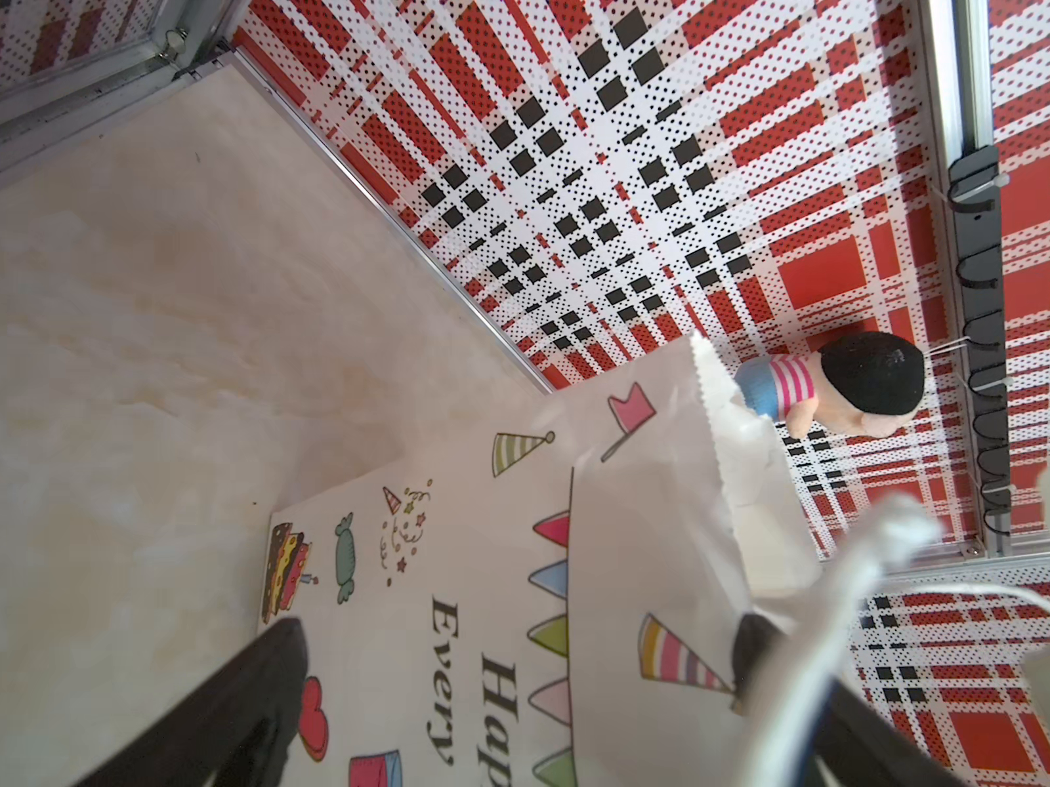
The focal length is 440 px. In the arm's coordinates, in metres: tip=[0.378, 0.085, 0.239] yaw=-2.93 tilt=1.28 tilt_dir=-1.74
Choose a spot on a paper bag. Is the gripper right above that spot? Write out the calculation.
Paper bag: at (513, 585)
Spot straight below the gripper: (151, 689)
Gap right in the image ≈ 0.024 m
Gap up in the image ≈ 0.018 m
Image right, in the arm's axes = (cos(yaw), sin(yaw)) = (cos(-2.93), sin(-2.93)) = (-0.978, -0.210)
Image up, in the arm's axes = (-sin(yaw), cos(yaw)) = (0.210, -0.978)
Move = gap right * image right + gap up * image up = 0.024 * (-0.978, -0.210) + 0.018 * (0.210, -0.978) = (-0.020, -0.023) m
New position = tip + move = (0.378, 0.085) + (-0.020, -0.023) = (0.358, 0.062) m
Length of the move = sqrt((-0.020)^2 + (-0.023)^2) = 0.030 m
Lined up (within 0.02 m)? 0.030 >= 0.02, so no
